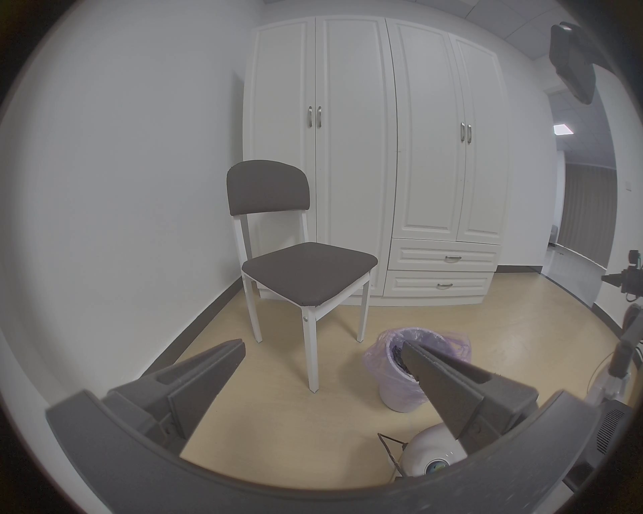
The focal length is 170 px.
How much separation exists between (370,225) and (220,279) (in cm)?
95.7

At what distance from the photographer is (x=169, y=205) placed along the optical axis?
60.5 centimetres

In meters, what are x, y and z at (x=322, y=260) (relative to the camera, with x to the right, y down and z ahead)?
(0.006, 0.007, 0.604)

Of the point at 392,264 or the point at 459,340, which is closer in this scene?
the point at 459,340

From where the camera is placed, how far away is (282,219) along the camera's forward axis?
35.59 inches

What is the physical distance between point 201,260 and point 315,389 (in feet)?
2.777

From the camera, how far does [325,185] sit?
0.824 metres

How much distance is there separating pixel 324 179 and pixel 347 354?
83.4 cm

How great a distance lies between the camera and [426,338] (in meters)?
0.511

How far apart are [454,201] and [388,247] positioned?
17.80 inches

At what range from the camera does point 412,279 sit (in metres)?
0.952

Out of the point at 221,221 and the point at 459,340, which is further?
the point at 221,221

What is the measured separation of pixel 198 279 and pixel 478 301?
1.803 m

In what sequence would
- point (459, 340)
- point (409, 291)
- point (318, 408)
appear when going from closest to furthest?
point (459, 340) < point (318, 408) < point (409, 291)

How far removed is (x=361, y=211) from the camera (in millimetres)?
851

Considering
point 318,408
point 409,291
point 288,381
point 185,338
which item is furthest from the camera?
point 409,291

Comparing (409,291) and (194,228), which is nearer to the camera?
(194,228)

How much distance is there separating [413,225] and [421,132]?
480 mm

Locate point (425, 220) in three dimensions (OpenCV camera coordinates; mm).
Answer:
(551, -199, 826)

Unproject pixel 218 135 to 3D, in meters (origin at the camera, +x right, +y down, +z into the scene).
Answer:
(-0.638, -0.766, 0.848)

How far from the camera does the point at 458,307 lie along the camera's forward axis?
96.0 centimetres

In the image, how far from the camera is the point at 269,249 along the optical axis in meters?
0.979

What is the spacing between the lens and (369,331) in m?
0.853
